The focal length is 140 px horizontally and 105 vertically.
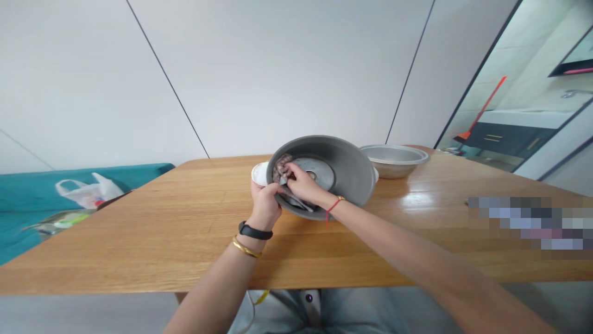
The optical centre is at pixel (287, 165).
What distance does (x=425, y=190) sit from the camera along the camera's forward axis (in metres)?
0.498

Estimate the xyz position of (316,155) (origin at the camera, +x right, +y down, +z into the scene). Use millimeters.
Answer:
(86, -38, 427)

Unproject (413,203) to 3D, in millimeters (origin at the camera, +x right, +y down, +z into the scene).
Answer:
(381, 152, 430)

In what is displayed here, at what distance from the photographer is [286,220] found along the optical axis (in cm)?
42.1

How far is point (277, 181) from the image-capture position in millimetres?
306

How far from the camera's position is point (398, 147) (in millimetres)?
579

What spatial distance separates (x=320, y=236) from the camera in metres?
0.339

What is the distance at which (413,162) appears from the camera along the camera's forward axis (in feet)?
1.533

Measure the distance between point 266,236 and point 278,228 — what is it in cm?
14.2

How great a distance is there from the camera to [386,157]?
1.964 feet

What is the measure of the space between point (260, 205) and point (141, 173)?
3.806 ft

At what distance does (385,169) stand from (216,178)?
0.763 metres

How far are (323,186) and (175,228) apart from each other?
453mm

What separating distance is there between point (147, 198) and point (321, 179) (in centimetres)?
70.7

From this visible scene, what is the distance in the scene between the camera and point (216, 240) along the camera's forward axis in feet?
1.176

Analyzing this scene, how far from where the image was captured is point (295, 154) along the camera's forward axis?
1.387 feet

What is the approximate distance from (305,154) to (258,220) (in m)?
0.263

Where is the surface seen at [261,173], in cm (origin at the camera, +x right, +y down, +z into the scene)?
(-5.3, 2.2, 30.0)
